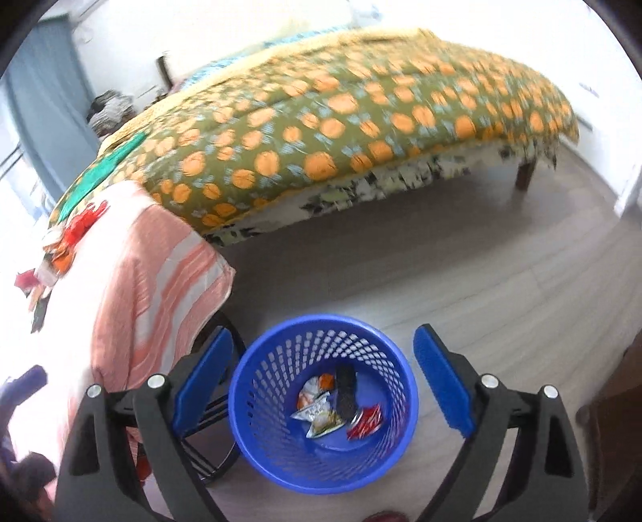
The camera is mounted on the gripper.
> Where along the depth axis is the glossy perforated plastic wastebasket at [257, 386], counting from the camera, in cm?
36.0 centimetres, roughly.
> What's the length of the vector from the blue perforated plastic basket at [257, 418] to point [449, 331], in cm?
About 46.6 centimetres, straight-line.
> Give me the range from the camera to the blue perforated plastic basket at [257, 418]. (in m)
Looks like 0.333 metres.
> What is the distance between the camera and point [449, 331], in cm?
52.8 centimetres from the camera.
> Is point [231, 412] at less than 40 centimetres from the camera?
yes
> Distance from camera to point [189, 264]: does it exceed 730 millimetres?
no
